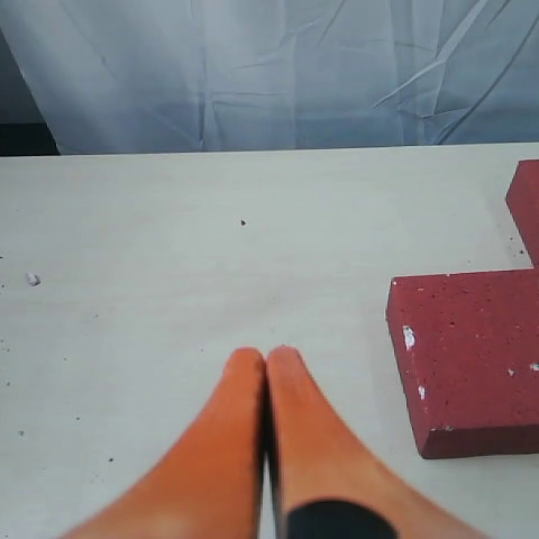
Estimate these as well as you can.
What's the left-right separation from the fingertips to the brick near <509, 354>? right 166 mm
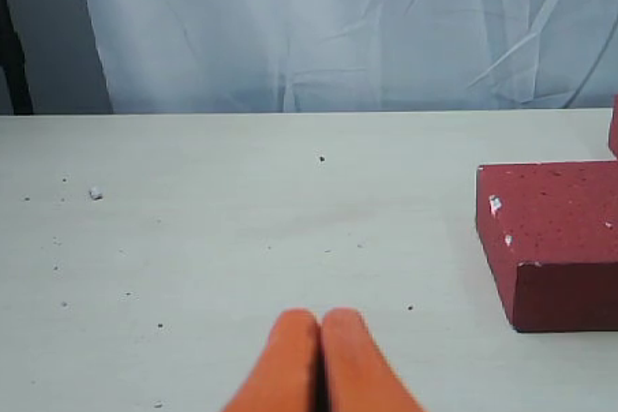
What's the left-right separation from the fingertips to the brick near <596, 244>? right 160 mm
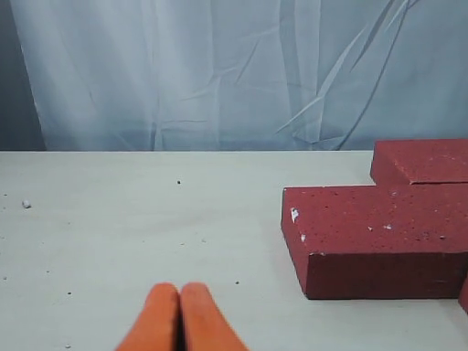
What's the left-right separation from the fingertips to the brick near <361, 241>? right 158 mm
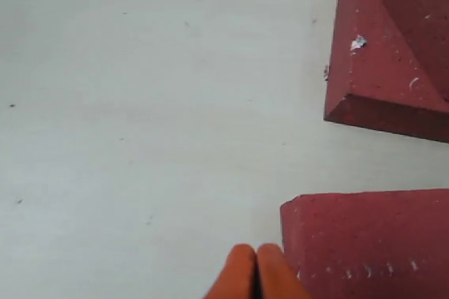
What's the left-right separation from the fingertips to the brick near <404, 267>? right 88 mm
